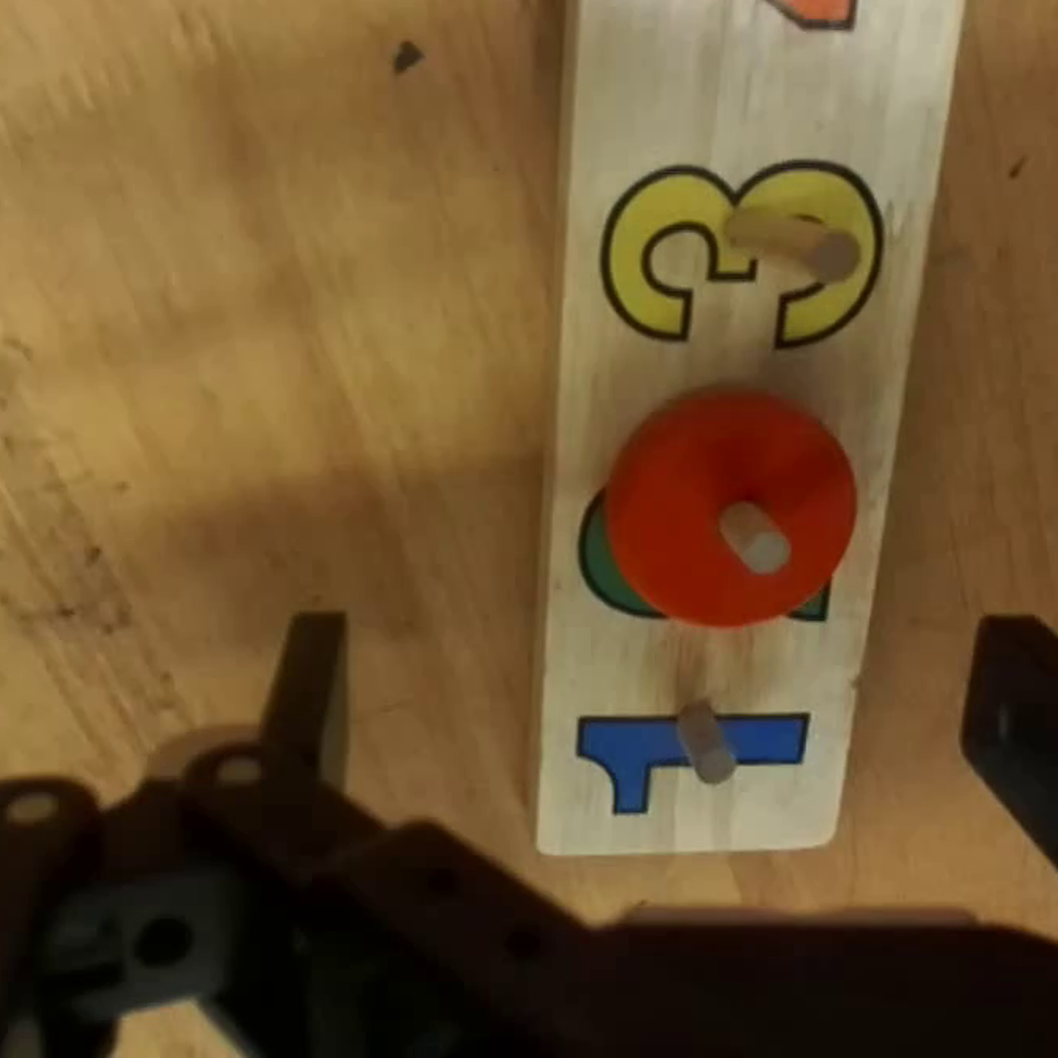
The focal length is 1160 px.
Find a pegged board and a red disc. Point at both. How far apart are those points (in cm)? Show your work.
Pegged board: pixel (759, 54), depth ~ 16.0 cm
Red disc: pixel (730, 445), depth ~ 16.7 cm
Gap across the image ~ 5.4 cm
Depth gap = 16.7 - 16.0 = 0.7 cm
Total distance = sqrt(gap across the image**2 + depth gap**2) = sqrt(5.4**2 + 0.7**2) = 5.4 cm
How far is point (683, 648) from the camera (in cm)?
19.0
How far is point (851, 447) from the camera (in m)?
0.180
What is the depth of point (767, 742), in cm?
19.8
